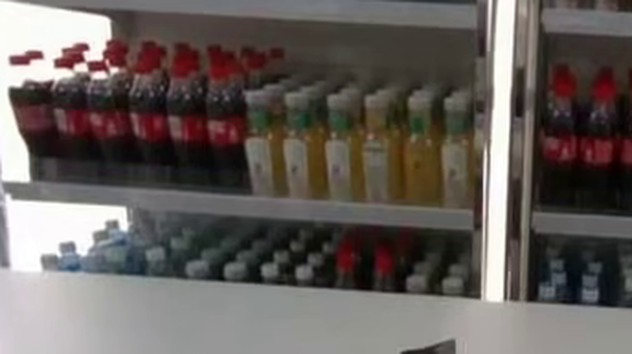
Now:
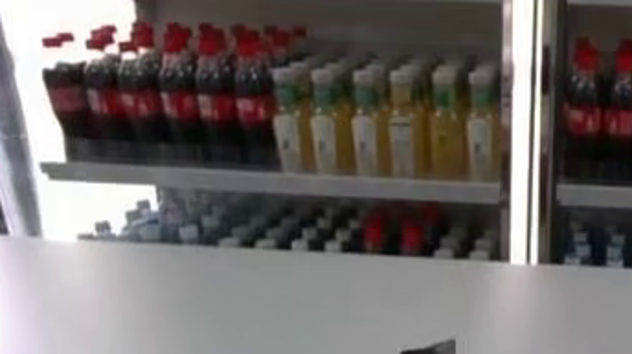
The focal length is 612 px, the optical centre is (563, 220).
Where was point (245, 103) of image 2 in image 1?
[216, 125]
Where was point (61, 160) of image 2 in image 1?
[25, 180]
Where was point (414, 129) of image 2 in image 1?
[388, 154]
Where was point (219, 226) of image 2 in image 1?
[188, 248]
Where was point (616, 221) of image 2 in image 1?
[593, 248]
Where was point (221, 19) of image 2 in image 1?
[197, 39]
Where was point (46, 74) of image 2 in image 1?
[12, 92]
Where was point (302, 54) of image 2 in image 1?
[277, 76]
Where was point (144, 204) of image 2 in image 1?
[112, 224]
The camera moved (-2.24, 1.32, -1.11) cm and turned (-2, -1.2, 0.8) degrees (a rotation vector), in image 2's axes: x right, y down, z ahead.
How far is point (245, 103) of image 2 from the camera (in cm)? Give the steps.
In image 1: (216, 125)
Lens distortion: small
With the camera's turn undone = (216, 125) rotated by (2, 1.2, -0.8) degrees = (229, 109)
Disparity in x = 229 - 245 = -16 px
Pixels from centre = 229 - 563 = -334 px
Depth = (focal length * move right - pixels from centre * move ahead) / disparity = (612 * (-2.24) - (-334) * (-1.11)) / (-16) = (-1370.88 - 370.74) / (-16) = -1741.62 / (-16) = 108.9 cm
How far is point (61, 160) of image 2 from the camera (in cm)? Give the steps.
In image 1: (25, 180)
Lens distortion: too large to triangulate
Estimated depth: about 116.3 cm
